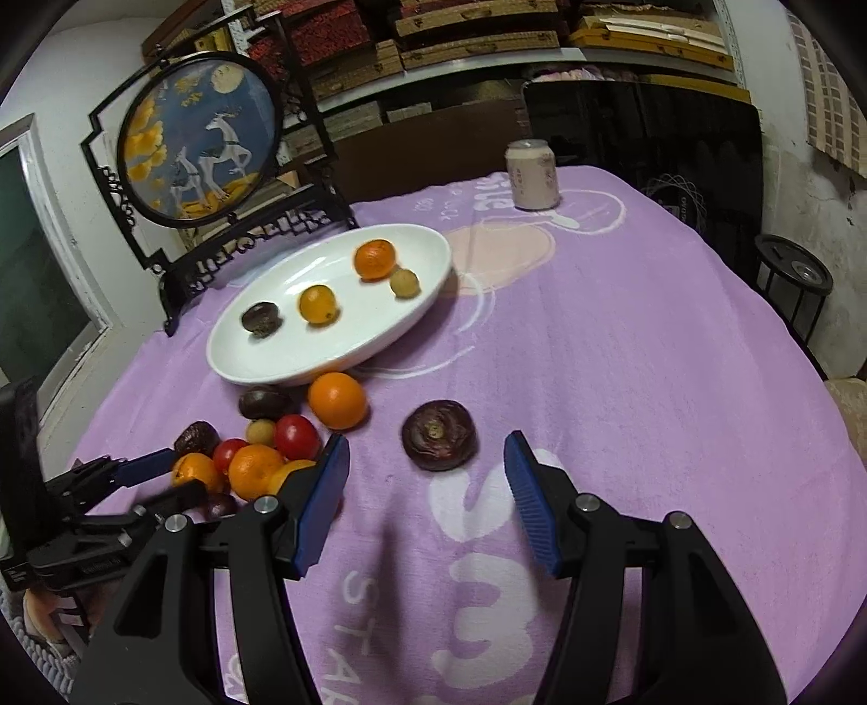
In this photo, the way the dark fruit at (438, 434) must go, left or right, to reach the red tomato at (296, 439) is left.
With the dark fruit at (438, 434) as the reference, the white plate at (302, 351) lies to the left in the picture.
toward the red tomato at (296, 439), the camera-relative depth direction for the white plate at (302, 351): closer
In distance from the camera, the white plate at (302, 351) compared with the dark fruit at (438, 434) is farther.
